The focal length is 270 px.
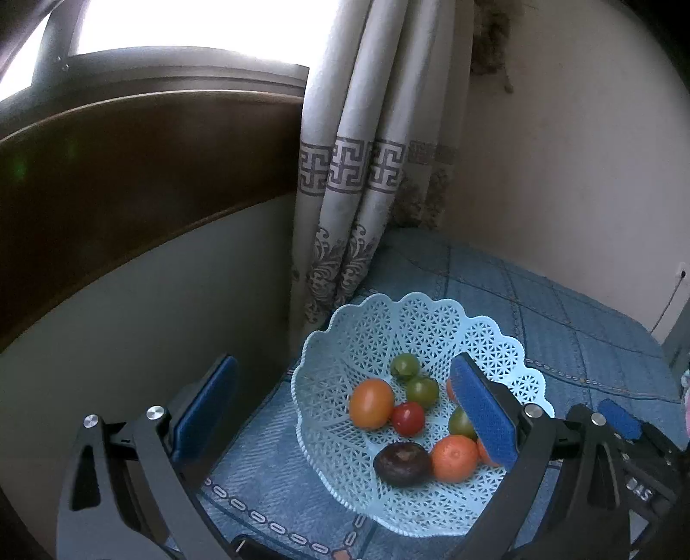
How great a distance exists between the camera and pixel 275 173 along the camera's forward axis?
0.847 feet

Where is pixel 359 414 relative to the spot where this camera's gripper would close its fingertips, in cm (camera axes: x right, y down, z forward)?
(1.3, 6.2, 4.9)

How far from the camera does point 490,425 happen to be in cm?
6.9

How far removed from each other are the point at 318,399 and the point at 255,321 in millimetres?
157

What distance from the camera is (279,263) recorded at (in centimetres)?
31.6

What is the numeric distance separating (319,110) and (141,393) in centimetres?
29.6

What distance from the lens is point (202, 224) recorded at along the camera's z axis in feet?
0.656

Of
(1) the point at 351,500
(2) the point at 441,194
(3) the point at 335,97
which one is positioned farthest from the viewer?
(2) the point at 441,194

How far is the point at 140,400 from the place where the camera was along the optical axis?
0.171 meters

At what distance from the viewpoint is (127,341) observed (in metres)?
0.155

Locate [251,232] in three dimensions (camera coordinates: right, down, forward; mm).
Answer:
(-94, -52, 260)

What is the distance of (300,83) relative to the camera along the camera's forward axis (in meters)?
0.327

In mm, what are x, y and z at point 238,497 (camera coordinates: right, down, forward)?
(-72, 149, 129)

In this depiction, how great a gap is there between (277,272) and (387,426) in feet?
0.709

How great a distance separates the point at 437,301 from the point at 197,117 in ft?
0.895

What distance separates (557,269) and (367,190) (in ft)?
3.981

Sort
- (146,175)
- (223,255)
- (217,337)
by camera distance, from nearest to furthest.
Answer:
(146,175) → (223,255) → (217,337)

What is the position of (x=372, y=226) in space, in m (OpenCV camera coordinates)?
(0.029, -0.056, 0.255)

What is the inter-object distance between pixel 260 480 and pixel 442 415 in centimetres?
16.1

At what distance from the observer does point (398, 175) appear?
0.229 metres

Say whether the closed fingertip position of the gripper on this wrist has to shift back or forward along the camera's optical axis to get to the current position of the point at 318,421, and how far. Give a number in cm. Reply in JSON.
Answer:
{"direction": "forward", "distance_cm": 3.7}

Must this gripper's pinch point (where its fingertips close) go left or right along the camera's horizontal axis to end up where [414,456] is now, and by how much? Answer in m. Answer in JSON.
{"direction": "right", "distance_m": 0.050}

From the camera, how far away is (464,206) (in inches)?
41.39

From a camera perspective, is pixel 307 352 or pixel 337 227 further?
pixel 337 227

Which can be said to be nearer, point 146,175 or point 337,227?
point 146,175

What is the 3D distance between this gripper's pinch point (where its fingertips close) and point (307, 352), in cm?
6.3
